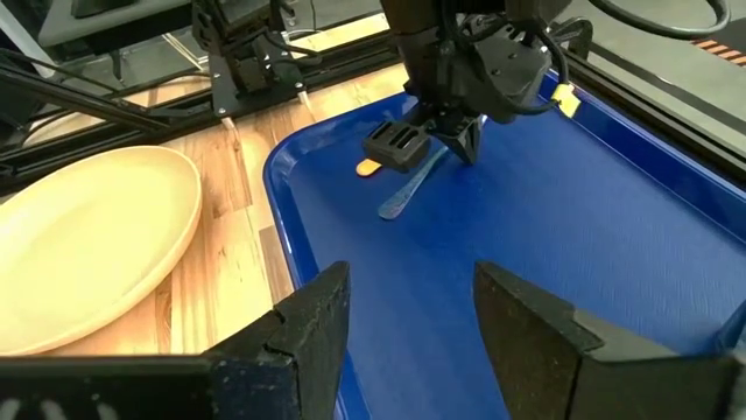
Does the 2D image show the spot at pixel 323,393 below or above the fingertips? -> below
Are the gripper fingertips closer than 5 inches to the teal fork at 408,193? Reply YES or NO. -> NO
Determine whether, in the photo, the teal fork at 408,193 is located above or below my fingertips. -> above
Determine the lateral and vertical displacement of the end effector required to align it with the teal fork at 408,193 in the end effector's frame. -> 0.7 inches to the right / 2.4 inches down
